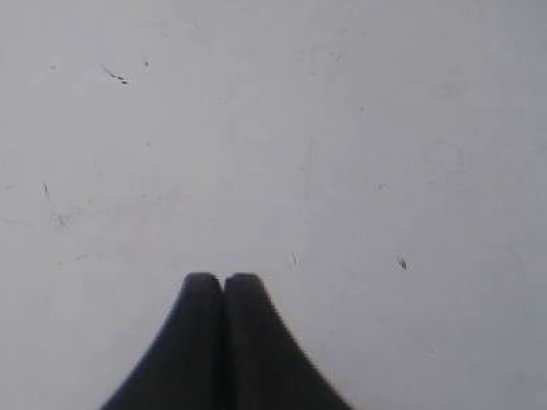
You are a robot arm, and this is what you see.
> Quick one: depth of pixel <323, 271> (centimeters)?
25.4 centimeters
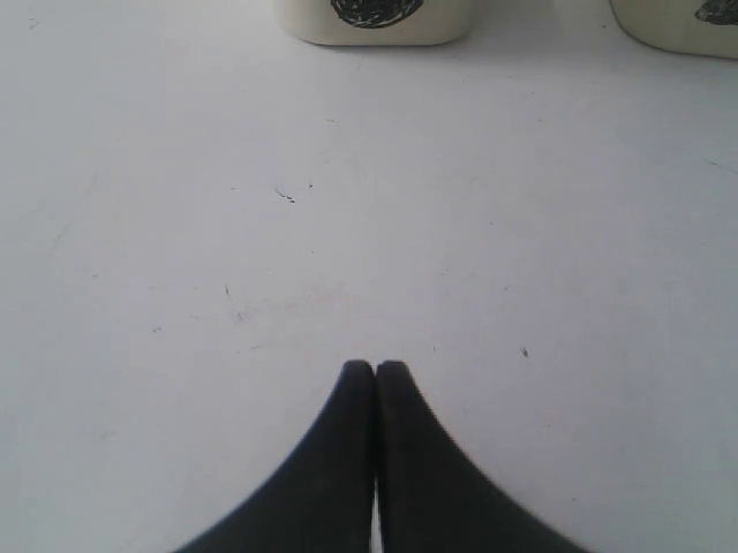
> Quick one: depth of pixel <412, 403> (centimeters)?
9.6 centimeters
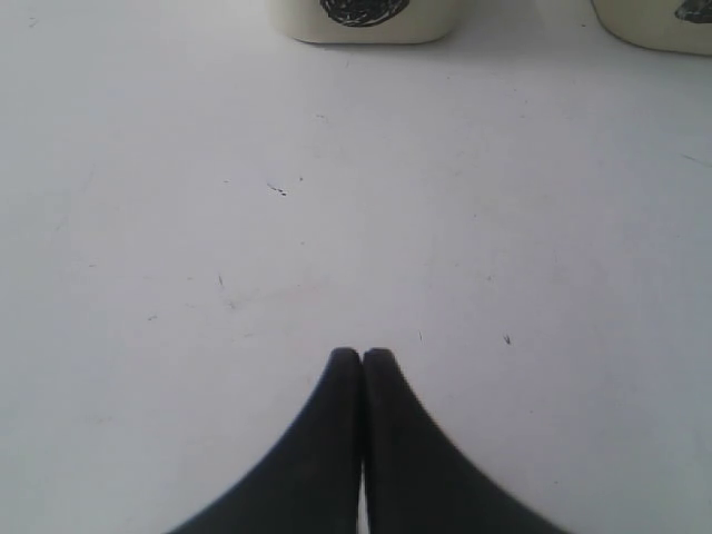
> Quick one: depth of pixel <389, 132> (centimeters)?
35.8 centimeters
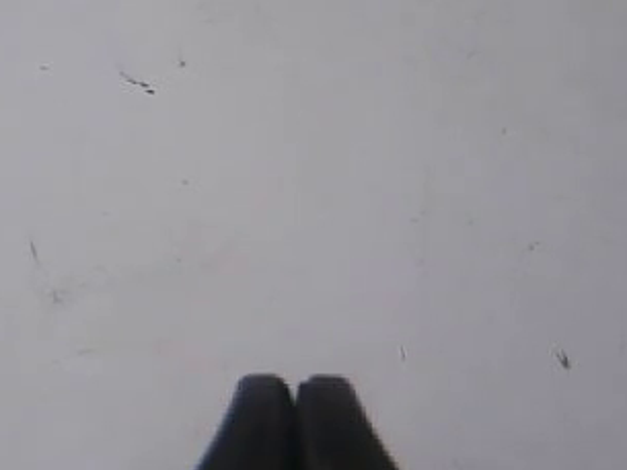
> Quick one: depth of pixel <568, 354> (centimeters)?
25.9 centimeters
